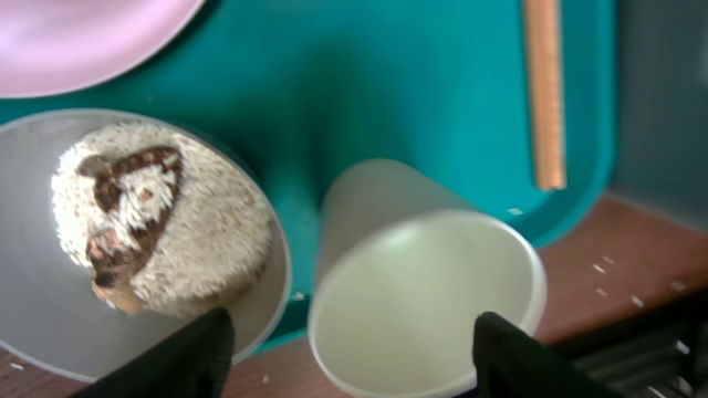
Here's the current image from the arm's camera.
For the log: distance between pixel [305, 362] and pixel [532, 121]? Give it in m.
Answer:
approximately 0.196 m
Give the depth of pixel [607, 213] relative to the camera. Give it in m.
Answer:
approximately 0.220 m
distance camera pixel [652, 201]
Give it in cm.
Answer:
approximately 17.1 cm
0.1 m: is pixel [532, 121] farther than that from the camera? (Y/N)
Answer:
Y
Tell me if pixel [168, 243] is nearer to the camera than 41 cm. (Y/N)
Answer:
Y
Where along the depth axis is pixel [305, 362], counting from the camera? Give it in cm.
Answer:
approximately 23.1 cm
